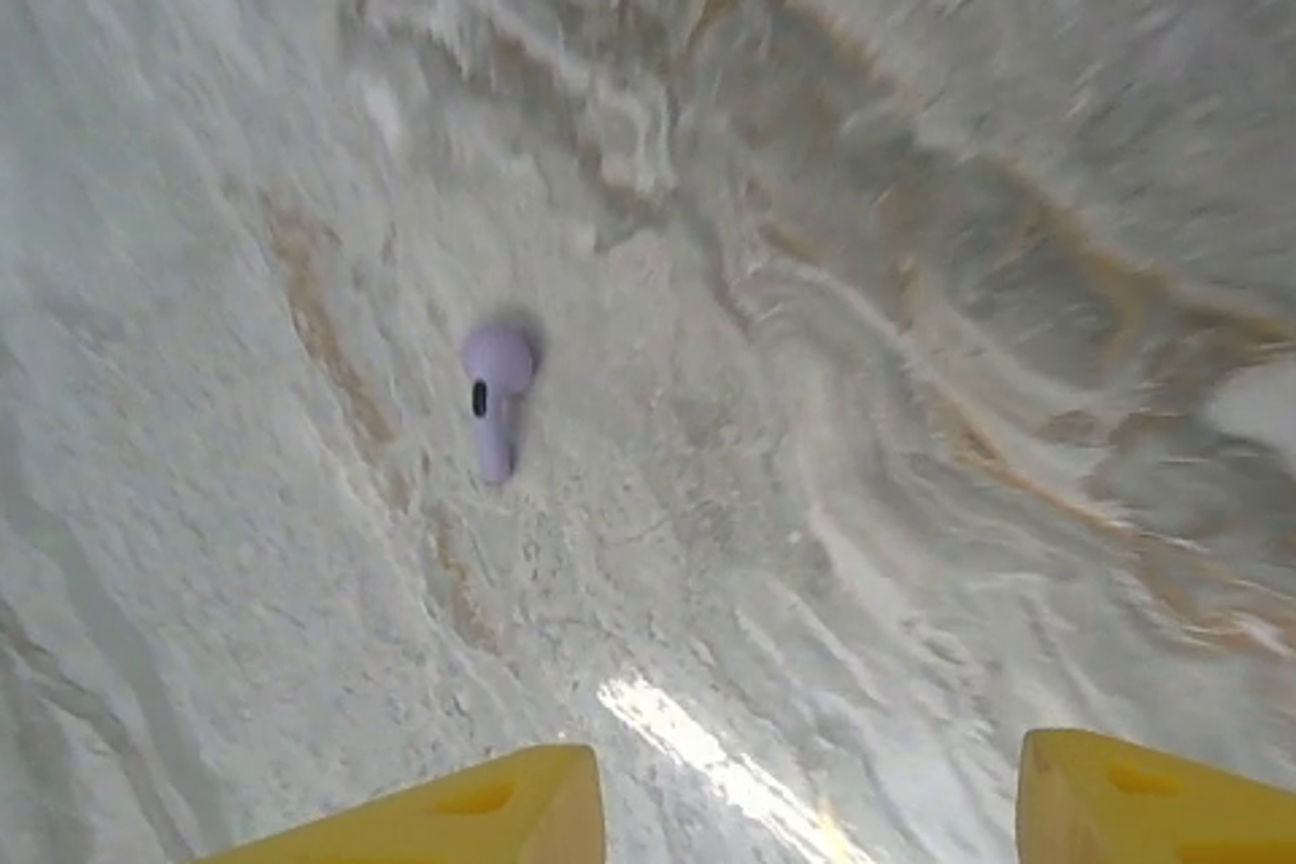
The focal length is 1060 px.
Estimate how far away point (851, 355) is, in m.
0.202
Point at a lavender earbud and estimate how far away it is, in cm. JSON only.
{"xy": [498, 352], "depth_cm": 22.3}
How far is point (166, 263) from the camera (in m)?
0.266
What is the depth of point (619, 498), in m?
0.218
